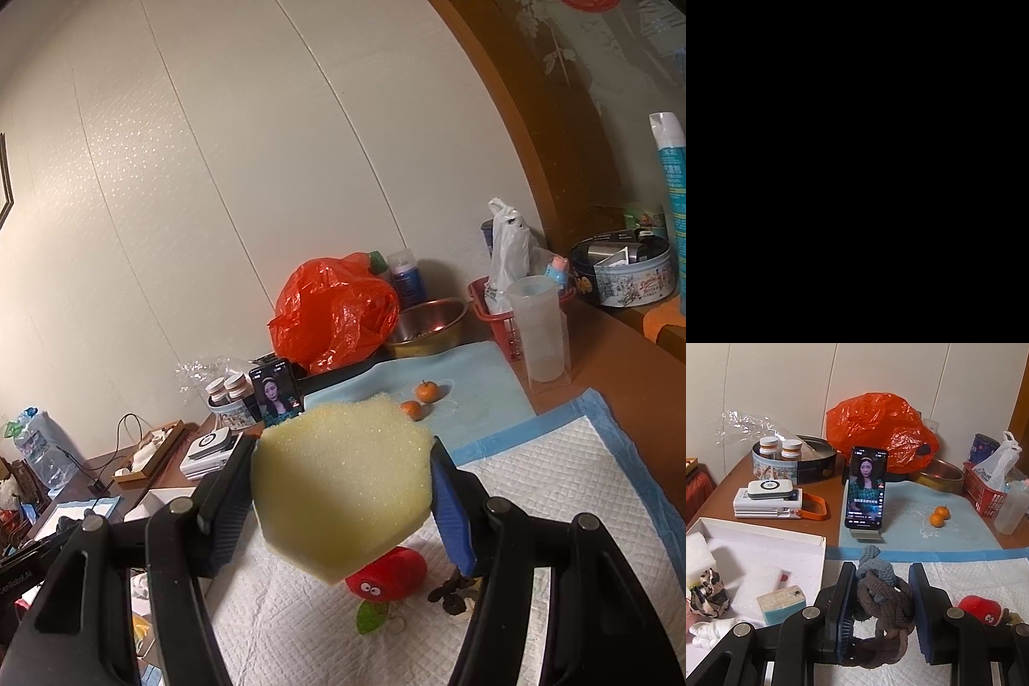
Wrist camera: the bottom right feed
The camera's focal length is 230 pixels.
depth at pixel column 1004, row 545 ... 0.503 meters
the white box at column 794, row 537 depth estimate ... 0.381 meters
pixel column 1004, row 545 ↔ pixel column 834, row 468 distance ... 0.535 meters
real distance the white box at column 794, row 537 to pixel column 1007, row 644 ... 0.360 meters
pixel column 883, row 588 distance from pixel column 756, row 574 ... 0.284 meters
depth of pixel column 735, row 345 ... 0.565 meters
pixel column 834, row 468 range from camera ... 0.700 meters
